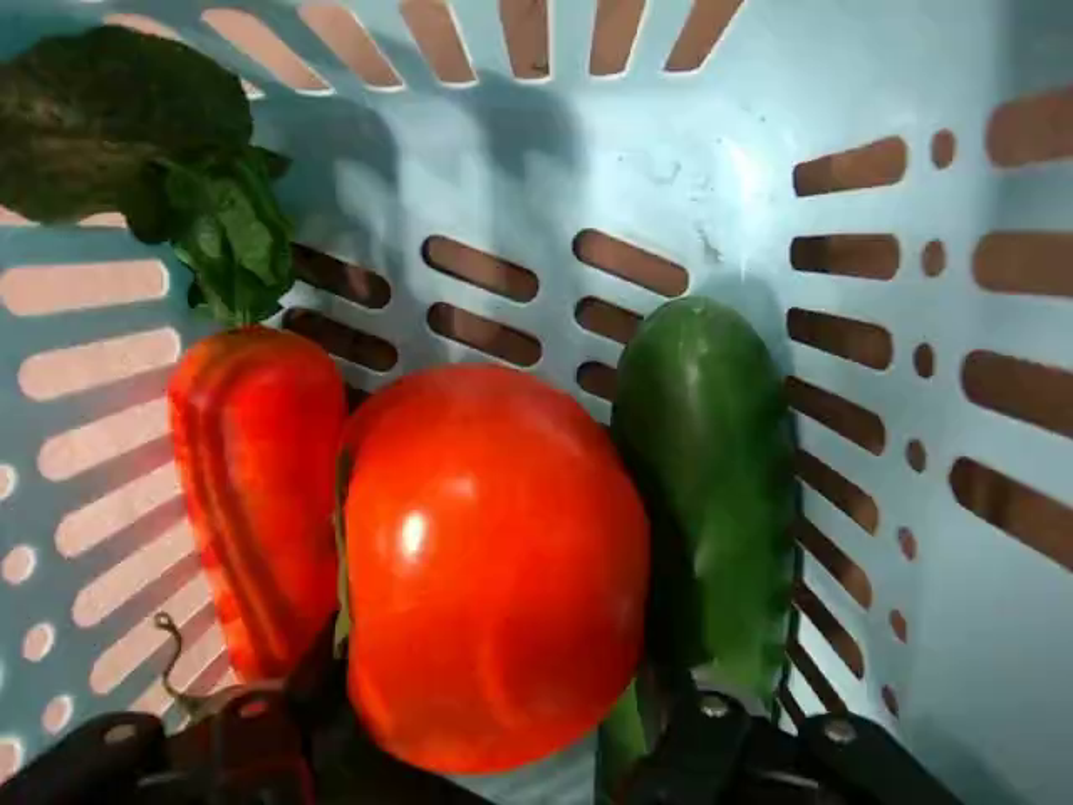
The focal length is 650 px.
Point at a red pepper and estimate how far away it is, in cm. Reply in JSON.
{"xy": [255, 394], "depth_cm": 15.1}
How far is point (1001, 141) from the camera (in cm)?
8.1
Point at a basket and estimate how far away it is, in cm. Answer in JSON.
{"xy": [840, 168], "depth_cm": 12.1}
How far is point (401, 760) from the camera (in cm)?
12.9
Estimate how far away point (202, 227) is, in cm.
15.5
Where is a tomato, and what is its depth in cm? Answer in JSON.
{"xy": [497, 527], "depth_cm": 11.8}
